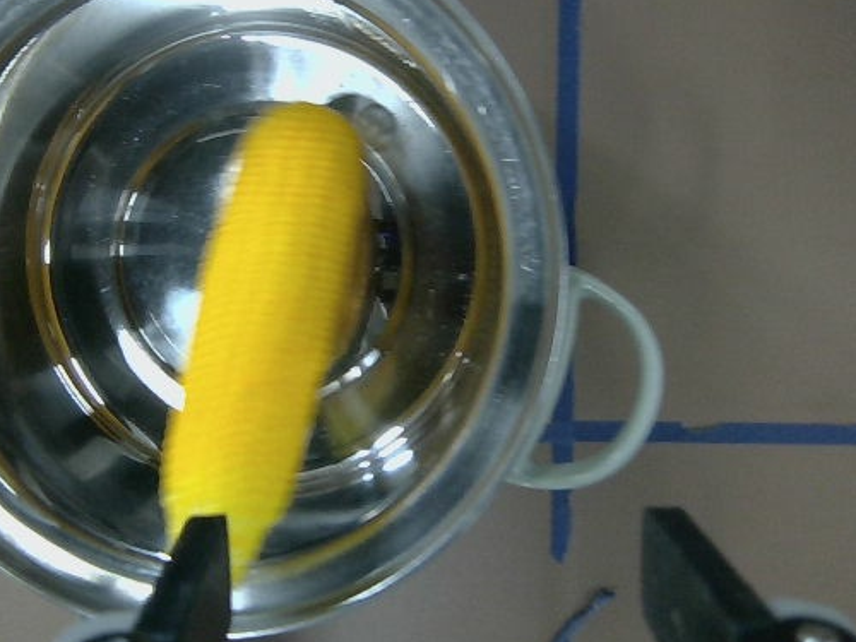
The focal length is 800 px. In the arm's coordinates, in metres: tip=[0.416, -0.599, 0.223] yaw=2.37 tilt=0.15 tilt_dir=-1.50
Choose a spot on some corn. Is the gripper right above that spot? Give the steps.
Corn: pixel (285, 259)
Spot straight below the gripper: (448, 429)
Offset right in the picture ≈ -0.049 m
Offset up in the picture ≈ 0.057 m
Picture right, in the arm's axes = (cos(yaw), sin(yaw)) = (cos(2.37), sin(2.37)) = (-0.717, 0.697)
Picture up, in the arm's axes = (-sin(yaw), cos(yaw)) = (-0.697, -0.717)
Move = offset right × picture right + offset up × picture up = -0.049 × (-0.717, 0.697) + 0.057 × (-0.697, -0.717) = (-0.005, -0.075) m
Target = tip + move = (0.416, -0.599) + (-0.005, -0.075) = (0.411, -0.674) m
Length of the move = √((-0.005)² + (-0.075)²) = 0.075 m
Lined up (within 0.02 m)? 0.075 ≥ 0.02, so no
